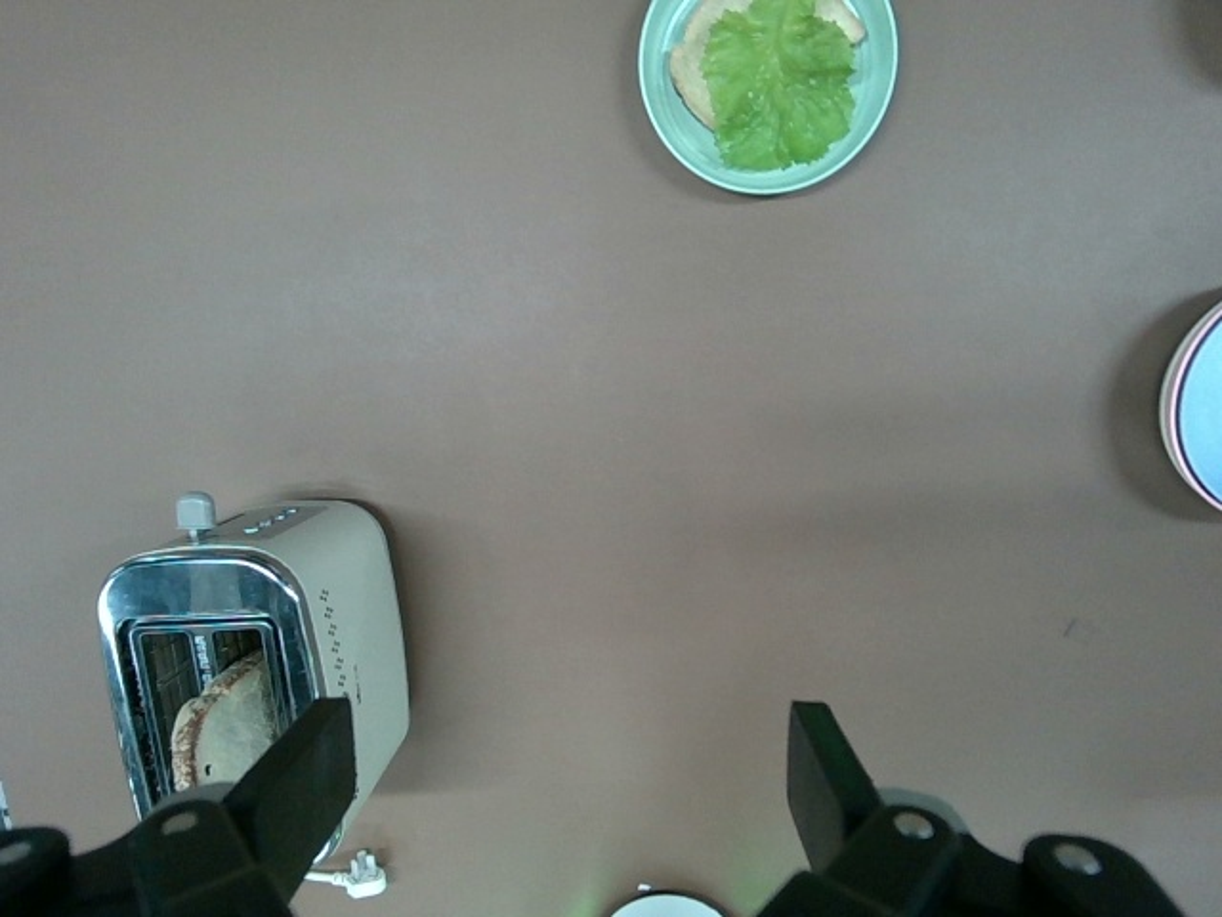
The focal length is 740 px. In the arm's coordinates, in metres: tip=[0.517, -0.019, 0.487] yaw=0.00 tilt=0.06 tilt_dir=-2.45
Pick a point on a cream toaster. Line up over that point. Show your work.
Cream toaster: at (256, 616)
Going straight down, the gripper lands at: (633, 465)
Offset right in the image ≈ -0.253 m
Offset up in the image ≈ -0.079 m
Image right, in the arm's axes = (cos(yaw), sin(yaw)) = (cos(0.00), sin(0.00)) = (1.000, 0.000)
Image up, in the arm's axes = (-sin(yaw), cos(yaw)) = (0.000, 1.000)
Move = offset right * image right + offset up * image up = -0.253 * (1.000, 0.000) + (-0.079) * (0.000, 1.000) = (-0.253, -0.079) m
Goal = tip + move = (0.517, -0.019) + (-0.253, -0.079) = (0.264, -0.098) m
Length of the move = sqrt((-0.253)^2 + (-0.079)^2) = 0.265 m
Lined up before the move (within 0.02 m)? 0.265 >= 0.02, so no
